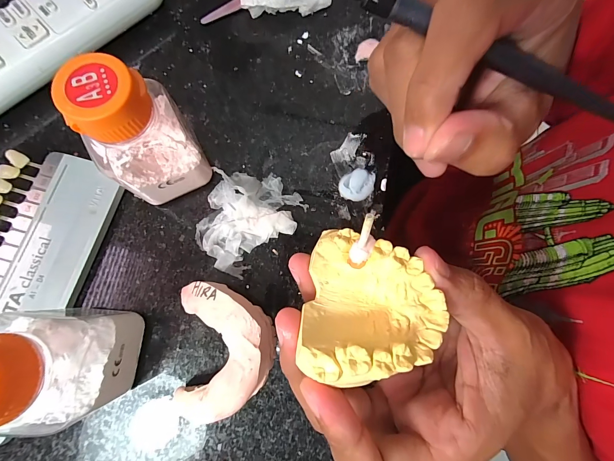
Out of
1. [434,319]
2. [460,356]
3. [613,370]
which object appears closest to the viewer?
[434,319]

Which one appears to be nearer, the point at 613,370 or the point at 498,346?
the point at 498,346

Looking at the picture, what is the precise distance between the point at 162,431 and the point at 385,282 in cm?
13.4

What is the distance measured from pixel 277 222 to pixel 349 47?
0.134m

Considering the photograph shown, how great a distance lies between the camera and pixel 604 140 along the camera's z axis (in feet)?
0.627

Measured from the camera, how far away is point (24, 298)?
0.151 m

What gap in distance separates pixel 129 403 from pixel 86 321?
52 mm

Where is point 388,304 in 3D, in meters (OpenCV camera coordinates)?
(0.032, 0.029, 0.116)

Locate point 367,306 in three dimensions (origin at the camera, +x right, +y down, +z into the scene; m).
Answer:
(0.025, 0.031, 0.119)

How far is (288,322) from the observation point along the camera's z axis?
0.374 feet

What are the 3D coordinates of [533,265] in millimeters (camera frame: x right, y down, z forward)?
(166, 25, 213)

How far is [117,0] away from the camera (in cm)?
17.8

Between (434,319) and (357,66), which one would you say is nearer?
(434,319)

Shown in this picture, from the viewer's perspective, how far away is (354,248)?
0.383 feet

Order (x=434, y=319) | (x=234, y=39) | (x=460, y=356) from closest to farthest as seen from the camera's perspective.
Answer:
(x=434, y=319)
(x=460, y=356)
(x=234, y=39)

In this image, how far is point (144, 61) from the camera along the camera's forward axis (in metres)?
0.193

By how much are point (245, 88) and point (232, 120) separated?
25 millimetres

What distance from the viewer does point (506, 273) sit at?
0.233m

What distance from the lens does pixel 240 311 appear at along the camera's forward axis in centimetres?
13.6

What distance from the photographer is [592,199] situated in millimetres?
183

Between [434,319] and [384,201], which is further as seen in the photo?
[384,201]

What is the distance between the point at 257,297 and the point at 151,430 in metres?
0.082

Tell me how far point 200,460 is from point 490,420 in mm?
134
